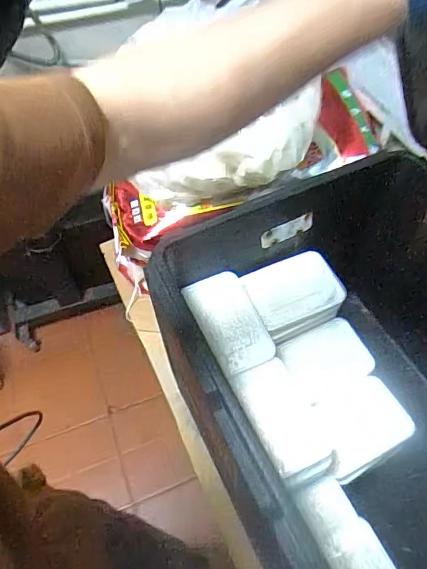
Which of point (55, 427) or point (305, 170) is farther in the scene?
point (55, 427)

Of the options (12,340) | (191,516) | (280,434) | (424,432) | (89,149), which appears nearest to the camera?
(89,149)

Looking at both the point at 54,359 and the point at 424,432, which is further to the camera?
the point at 54,359

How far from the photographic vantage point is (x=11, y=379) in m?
1.547

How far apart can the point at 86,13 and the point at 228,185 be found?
0.956 m

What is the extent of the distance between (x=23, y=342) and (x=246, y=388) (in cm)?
121.0

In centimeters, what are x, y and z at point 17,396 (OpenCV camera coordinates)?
(-68.6, 39.1, 152.2)

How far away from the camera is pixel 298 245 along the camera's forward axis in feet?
2.597

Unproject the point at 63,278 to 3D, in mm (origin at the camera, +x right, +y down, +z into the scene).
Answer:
(-571, -25, 1662)

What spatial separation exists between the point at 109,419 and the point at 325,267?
1.031m

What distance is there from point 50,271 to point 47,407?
0.494 m

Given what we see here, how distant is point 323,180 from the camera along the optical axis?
0.710 m

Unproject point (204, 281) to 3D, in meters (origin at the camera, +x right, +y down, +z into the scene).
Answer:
(-0.015, -0.005, 0.730)

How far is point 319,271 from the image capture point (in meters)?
0.767

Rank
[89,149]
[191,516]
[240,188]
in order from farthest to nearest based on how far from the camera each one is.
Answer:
[191,516] → [240,188] → [89,149]

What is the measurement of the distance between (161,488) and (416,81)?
49.59 inches

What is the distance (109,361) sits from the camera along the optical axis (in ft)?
5.253

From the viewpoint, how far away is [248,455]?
469 millimetres

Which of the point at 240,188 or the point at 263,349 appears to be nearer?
the point at 263,349

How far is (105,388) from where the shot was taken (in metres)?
1.549

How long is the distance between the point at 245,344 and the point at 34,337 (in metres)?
1.191

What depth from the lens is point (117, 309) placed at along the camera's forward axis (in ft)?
5.559

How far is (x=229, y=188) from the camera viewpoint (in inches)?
31.13
